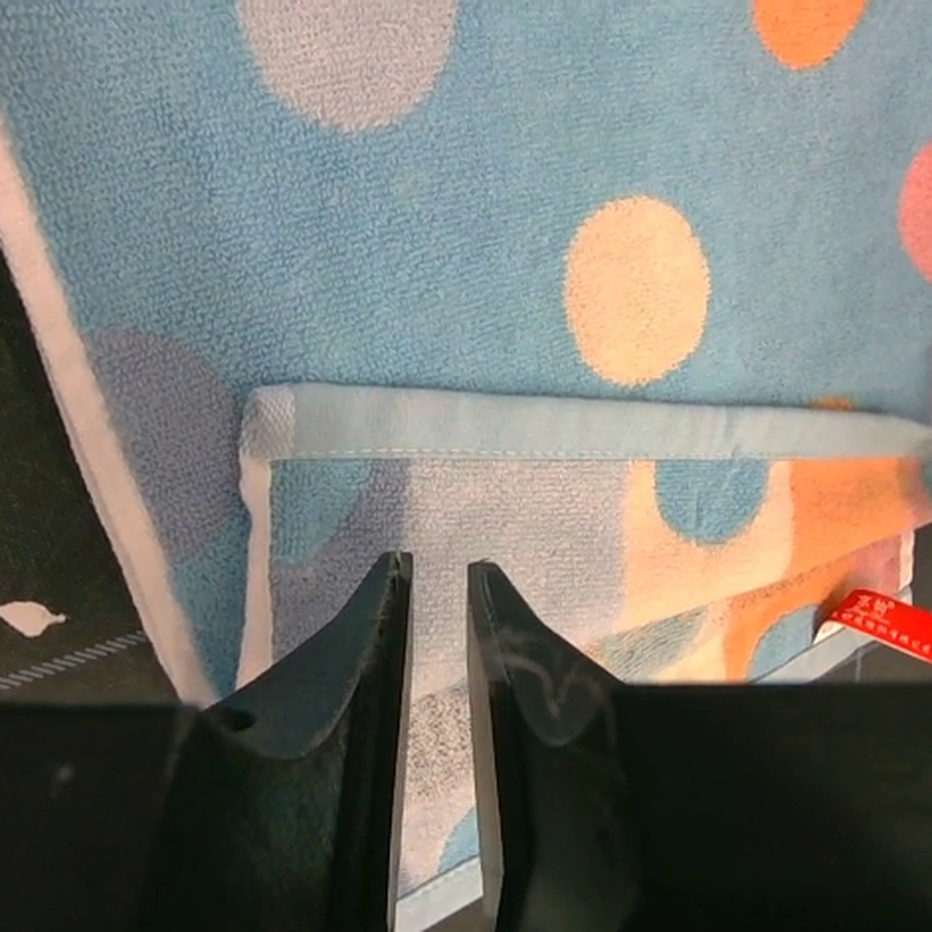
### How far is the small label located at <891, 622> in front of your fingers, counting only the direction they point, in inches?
Around 1.8 in forward.

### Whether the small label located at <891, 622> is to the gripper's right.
yes

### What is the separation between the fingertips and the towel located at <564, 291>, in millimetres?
That's about 75 mm.

